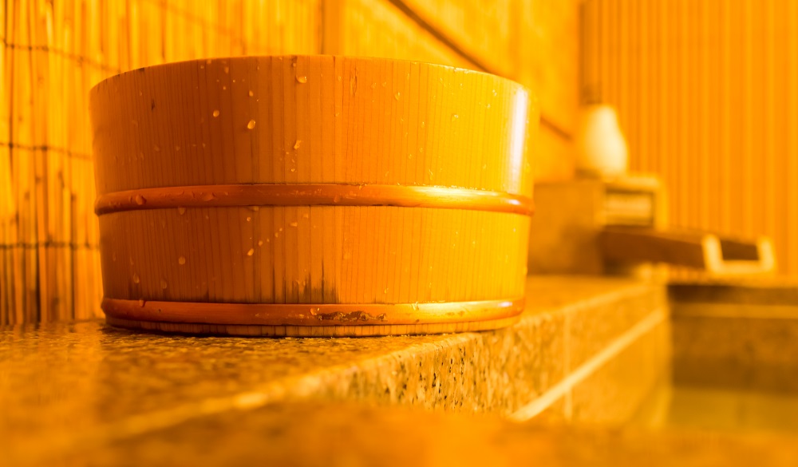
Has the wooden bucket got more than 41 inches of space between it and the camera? No
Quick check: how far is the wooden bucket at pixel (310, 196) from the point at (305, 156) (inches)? Around 0.8 inches
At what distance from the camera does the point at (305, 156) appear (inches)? Around 20.9 inches
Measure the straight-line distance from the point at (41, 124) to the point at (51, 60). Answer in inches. Around 1.5 inches
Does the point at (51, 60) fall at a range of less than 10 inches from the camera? No
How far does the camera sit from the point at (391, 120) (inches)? Around 21.1 inches
